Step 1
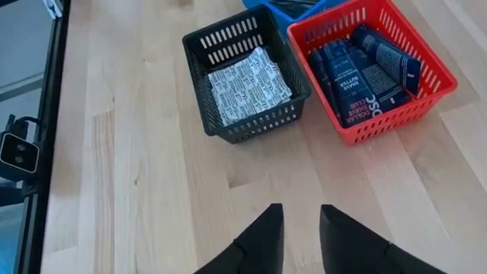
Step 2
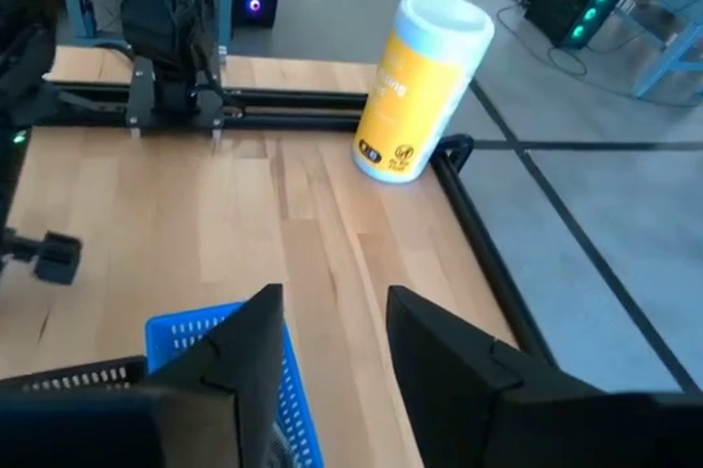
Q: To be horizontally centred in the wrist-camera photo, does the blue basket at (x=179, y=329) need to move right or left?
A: right
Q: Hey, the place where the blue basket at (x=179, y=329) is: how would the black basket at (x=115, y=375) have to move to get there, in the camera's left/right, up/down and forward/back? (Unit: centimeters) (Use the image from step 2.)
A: right 4.4cm, up 3.1cm, forward 2.6cm
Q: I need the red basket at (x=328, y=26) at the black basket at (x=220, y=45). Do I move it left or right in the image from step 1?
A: left
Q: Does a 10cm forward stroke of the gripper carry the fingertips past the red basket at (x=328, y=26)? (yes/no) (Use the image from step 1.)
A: no
